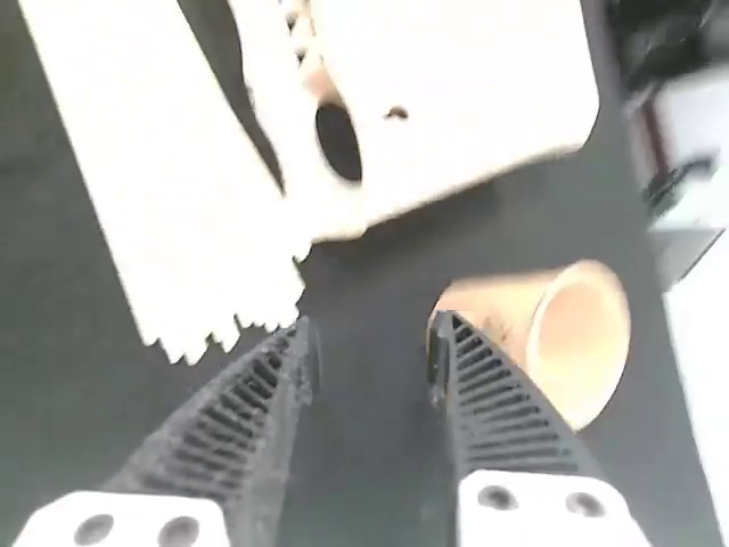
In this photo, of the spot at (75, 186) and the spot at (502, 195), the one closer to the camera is the spot at (75, 186).
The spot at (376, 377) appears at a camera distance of 11 inches.
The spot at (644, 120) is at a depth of 53 inches.
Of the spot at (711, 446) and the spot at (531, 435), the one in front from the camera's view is the spot at (531, 435).
